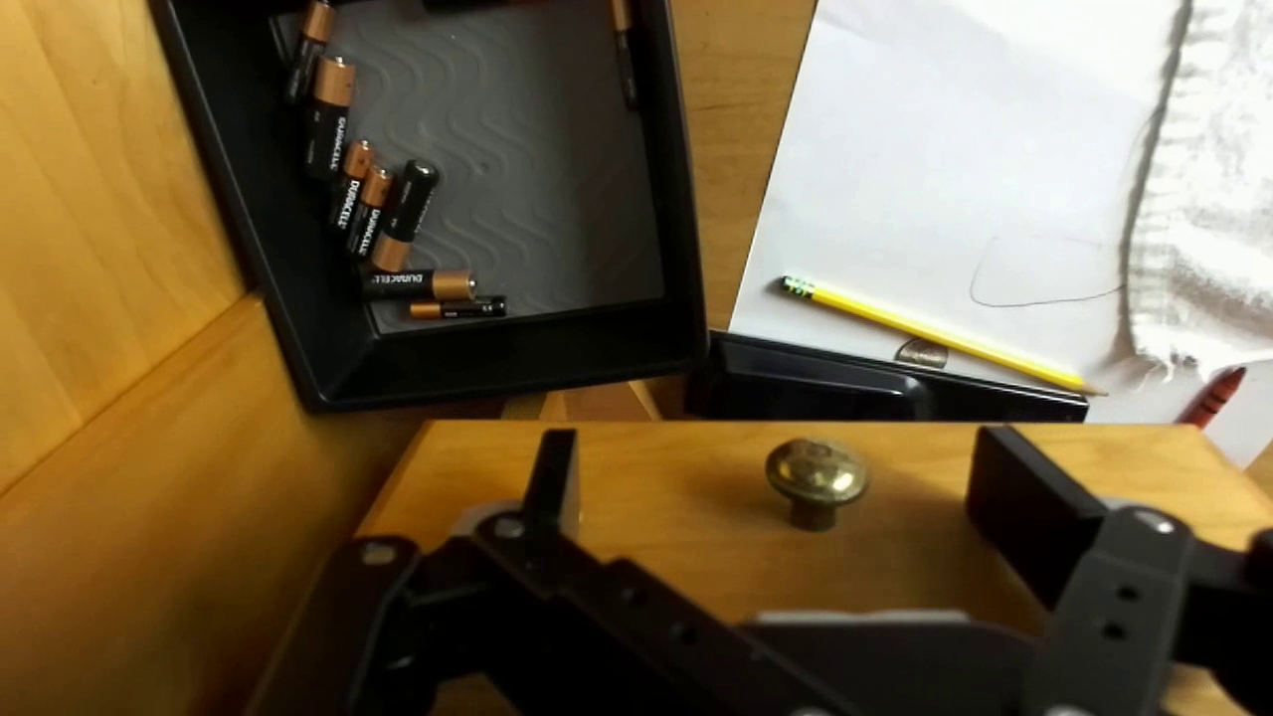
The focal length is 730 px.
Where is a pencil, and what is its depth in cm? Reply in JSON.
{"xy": [802, 289], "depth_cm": 33.5}
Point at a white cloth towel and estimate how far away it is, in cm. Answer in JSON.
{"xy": [1199, 252], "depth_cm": 31.3}
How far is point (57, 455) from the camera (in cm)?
20.3
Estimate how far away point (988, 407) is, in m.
0.35
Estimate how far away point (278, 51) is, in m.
0.29
